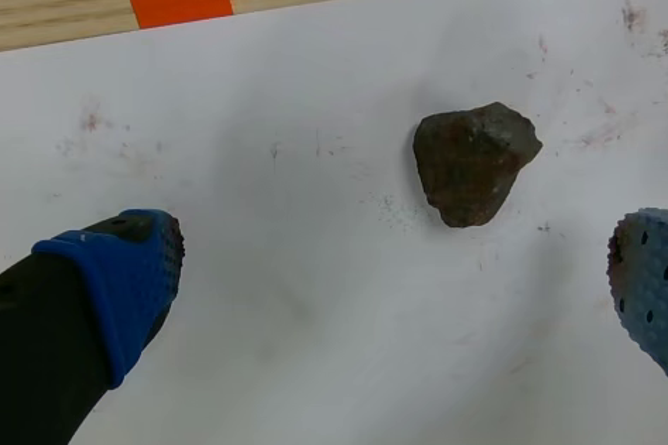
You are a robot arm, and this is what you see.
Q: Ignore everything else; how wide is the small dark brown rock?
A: 1.0 inches, roughly.
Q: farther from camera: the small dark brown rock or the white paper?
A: The white paper is the farther one.
